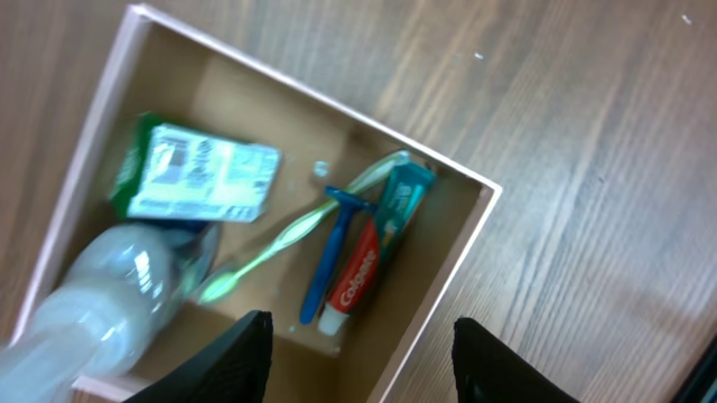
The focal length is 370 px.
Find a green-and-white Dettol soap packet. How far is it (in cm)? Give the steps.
Location: (195, 175)
Edge pixels: (125, 162), (263, 200)
Size in the image = sqrt((263 - 125)^2 + (200 - 162)^2) = 143 px
Real size ≈ 8.6 cm
Depth = focal length * real size / size in the image = 370 * 8.6 / 143 = 22.3 cm
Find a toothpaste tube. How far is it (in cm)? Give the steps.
Location: (411, 178)
Edge pixels: (325, 332), (418, 164)
Size in the image = sqrt((418 - 325)^2 + (332 - 164)^2) = 192 px
Real size ≈ 14.9 cm
Depth = focal length * real size / size in the image = 370 * 14.9 / 192 = 28.7 cm
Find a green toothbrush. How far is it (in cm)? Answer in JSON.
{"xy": [217, 286], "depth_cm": 26.5}
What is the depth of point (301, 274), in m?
0.289
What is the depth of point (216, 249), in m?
0.278
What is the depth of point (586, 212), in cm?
29.6
